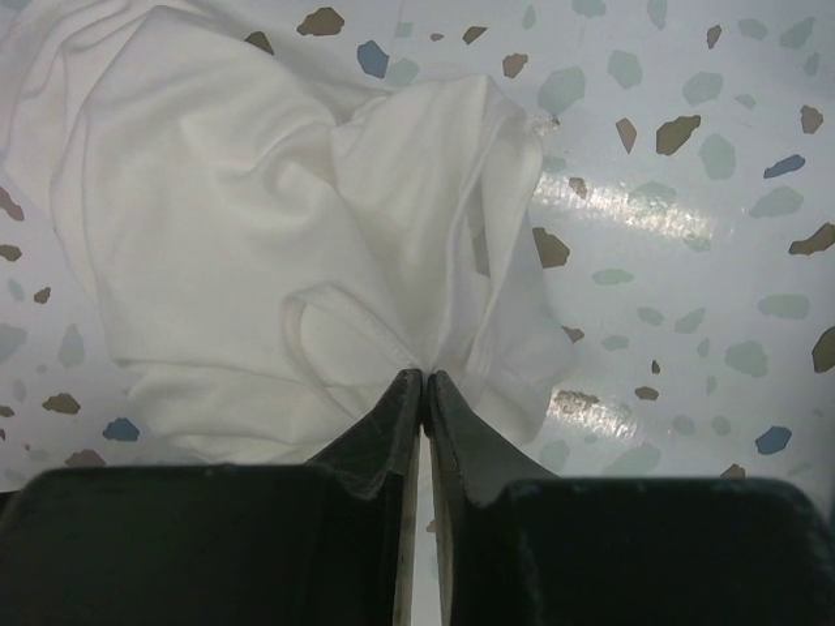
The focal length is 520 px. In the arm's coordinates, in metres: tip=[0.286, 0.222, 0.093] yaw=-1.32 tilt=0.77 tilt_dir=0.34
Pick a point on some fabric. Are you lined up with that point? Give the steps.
Fabric: pixel (288, 234)
Spot straight below the gripper: (441, 341)
Error right in the picture ≈ -0.057 m
Error up in the picture ≈ 0.047 m
Picture right, in the arm's axes = (cos(yaw), sin(yaw)) = (cos(-1.32), sin(-1.32)) = (0.248, -0.969)
Picture up, in the arm's axes = (-sin(yaw), cos(yaw)) = (0.969, 0.248)
Move = error right * picture right + error up * picture up = -0.057 * (0.248, -0.969) + 0.047 * (0.969, 0.248) = (0.031, 0.067) m
Target = tip + move = (0.286, 0.222) + (0.031, 0.067) = (0.317, 0.289) m
Distance to move = sqrt(0.031^2 + 0.067^2) = 0.074 m
Lined up (within 0.02 m)? 0.074 >= 0.02, so no
